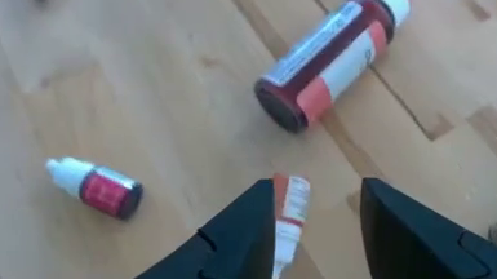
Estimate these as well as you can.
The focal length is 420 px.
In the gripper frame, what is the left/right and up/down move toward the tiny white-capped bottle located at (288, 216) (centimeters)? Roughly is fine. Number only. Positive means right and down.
(-1, 5)
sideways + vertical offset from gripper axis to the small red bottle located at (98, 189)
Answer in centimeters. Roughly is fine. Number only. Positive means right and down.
(-10, 4)
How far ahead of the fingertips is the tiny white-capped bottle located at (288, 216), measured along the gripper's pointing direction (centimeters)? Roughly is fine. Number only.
7
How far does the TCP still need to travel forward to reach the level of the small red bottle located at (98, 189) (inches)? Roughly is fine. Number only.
3
